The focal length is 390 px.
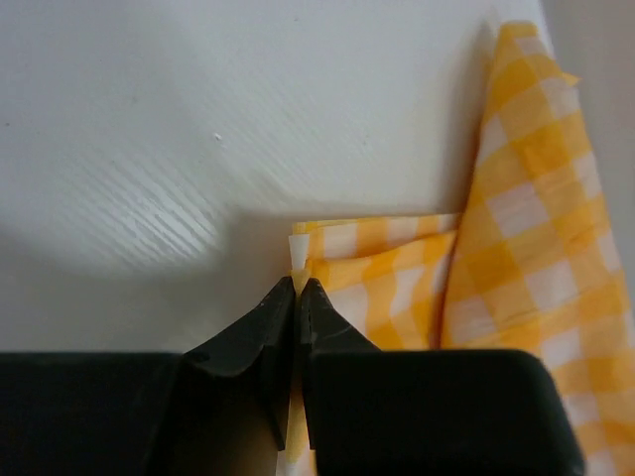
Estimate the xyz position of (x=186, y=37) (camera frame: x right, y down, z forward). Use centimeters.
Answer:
(-4.8, -7.3, 13.7)

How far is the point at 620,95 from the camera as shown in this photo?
36.8 cm

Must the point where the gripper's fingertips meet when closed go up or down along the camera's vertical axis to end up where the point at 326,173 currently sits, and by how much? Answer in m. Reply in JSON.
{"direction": "up", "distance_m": 0.049}

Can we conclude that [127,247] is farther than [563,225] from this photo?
No

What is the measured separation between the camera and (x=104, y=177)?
0.124 m

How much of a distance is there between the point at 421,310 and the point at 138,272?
153 millimetres

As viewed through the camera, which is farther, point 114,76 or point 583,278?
point 583,278

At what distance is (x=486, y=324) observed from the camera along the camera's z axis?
0.221 meters

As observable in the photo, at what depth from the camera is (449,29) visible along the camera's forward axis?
0.795 ft

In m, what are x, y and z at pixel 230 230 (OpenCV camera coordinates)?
(-0.036, -0.005, 0.155)

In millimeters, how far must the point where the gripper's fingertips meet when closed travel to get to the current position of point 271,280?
25

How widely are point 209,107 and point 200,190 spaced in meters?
0.031

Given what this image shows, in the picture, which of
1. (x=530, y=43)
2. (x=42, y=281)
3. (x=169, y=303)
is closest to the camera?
(x=42, y=281)

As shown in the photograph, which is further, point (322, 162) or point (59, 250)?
point (322, 162)

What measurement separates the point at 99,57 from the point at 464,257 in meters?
0.202

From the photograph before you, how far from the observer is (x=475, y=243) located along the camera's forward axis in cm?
23.0

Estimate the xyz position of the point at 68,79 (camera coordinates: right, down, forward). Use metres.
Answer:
(-0.075, -0.049, 0.115)

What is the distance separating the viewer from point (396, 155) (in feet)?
0.709

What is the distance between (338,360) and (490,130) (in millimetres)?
247

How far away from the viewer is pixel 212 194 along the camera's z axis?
14.9 cm

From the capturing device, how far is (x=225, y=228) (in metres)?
0.154

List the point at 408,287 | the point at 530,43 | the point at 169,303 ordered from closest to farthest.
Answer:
the point at 169,303 → the point at 408,287 → the point at 530,43

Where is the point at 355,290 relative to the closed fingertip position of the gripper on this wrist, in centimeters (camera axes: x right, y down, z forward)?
(2.3, 0.6, 3.4)

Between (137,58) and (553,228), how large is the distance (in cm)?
22.3

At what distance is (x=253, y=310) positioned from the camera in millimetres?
106

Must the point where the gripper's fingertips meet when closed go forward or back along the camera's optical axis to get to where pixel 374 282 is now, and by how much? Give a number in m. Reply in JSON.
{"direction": "forward", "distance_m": 0.042}

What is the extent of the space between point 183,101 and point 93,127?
3.2 cm
